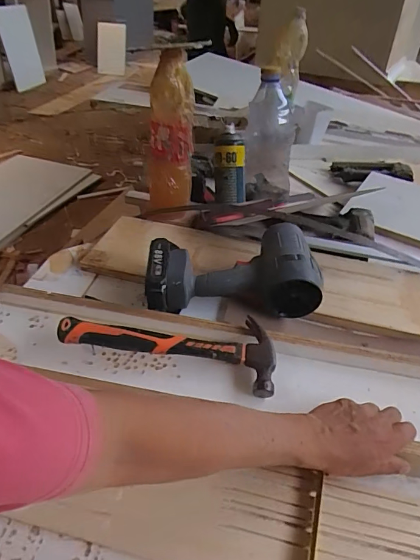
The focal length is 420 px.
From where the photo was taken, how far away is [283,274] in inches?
23.27

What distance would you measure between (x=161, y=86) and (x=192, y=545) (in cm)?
65.9

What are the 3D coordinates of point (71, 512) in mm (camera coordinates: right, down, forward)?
(-135, 228, 407)

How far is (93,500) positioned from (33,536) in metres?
0.059

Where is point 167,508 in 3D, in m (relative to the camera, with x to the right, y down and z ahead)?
(-0.043, 0.232, 0.422)

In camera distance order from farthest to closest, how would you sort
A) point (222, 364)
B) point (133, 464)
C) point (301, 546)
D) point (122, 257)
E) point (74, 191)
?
point (74, 191), point (122, 257), point (222, 364), point (301, 546), point (133, 464)

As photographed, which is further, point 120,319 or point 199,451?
point 120,319

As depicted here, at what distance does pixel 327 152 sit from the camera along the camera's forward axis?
122.2 cm

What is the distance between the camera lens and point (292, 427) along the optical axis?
403 mm

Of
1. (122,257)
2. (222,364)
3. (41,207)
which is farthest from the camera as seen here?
(41,207)

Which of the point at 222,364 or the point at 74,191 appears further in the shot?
the point at 74,191

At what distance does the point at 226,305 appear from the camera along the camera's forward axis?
634mm

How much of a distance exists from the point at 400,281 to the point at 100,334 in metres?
0.525

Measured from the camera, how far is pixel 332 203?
3.166 ft

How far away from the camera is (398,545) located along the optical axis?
41.0 centimetres

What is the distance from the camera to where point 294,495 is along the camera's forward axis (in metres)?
0.441

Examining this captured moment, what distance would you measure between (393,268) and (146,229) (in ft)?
1.552

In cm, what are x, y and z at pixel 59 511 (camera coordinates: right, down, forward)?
(-14.7, 22.7, 40.8)

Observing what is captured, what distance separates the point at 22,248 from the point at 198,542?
84.10 inches

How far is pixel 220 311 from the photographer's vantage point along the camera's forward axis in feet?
2.089

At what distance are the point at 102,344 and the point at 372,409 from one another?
332mm

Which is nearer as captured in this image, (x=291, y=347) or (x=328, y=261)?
(x=291, y=347)

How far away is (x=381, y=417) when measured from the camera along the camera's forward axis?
0.458 m
